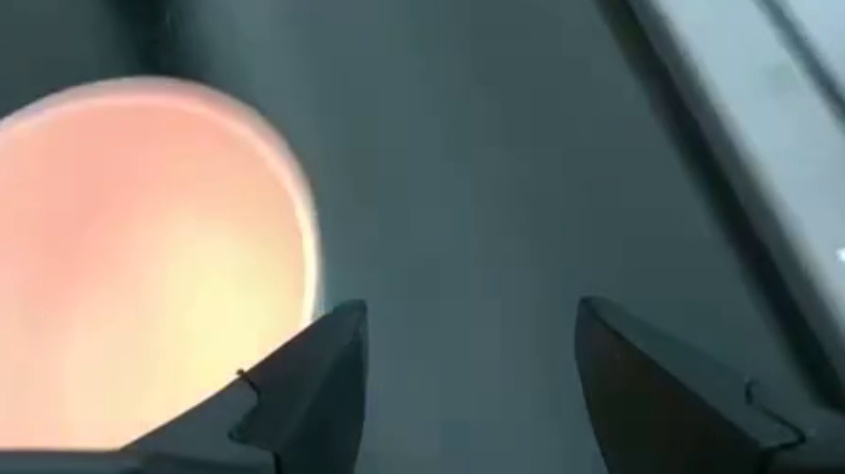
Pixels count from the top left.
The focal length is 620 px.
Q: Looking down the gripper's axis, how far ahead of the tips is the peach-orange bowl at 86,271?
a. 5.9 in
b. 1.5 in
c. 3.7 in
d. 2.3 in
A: a.
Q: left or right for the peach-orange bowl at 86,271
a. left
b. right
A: a.
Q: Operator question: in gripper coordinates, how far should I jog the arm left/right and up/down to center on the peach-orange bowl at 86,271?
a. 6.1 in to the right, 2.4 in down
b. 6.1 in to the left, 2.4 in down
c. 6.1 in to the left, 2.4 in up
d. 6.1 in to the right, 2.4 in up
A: b.
